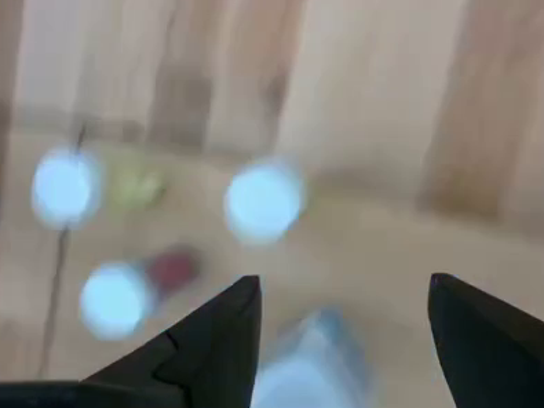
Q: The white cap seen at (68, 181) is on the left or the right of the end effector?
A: left
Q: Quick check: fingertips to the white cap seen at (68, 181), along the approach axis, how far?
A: approx. 3 inches
